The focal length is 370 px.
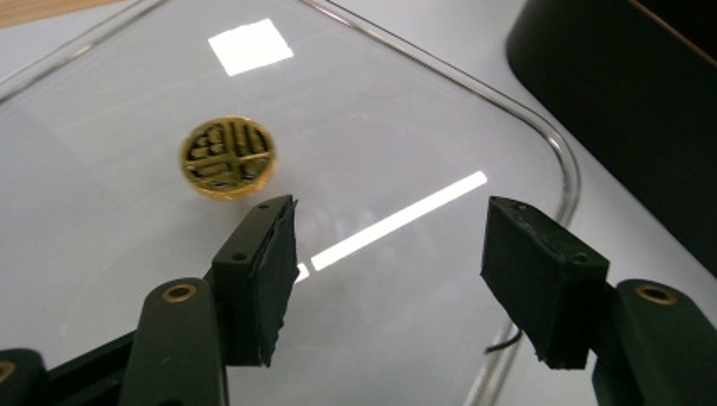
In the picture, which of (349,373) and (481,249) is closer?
(349,373)

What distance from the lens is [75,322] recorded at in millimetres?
135

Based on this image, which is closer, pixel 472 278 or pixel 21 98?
pixel 472 278

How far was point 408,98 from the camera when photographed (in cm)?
19.8

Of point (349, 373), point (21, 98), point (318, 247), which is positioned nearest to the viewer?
point (349, 373)

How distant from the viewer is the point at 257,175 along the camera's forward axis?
0.133 metres

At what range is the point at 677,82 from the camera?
5.59 inches

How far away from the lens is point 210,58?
199mm

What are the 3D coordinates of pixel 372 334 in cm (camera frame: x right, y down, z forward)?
(0.5, 5.1, 14.2)

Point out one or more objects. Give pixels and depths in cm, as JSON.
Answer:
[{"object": "round gold knob", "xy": [229, 158], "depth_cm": 13.6}, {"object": "lid", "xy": [406, 109], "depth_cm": 19.4}]

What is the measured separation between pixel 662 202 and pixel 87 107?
0.912 feet

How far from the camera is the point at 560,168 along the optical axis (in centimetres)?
18.5

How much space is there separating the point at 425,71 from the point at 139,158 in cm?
15.4

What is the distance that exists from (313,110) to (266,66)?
0.040 m

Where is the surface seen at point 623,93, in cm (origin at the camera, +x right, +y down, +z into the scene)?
(11.7, -4.8, 16.1)

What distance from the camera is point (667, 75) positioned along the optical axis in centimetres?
14.4

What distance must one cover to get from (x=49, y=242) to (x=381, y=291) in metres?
0.137

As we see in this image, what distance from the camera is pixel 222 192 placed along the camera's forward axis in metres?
0.130
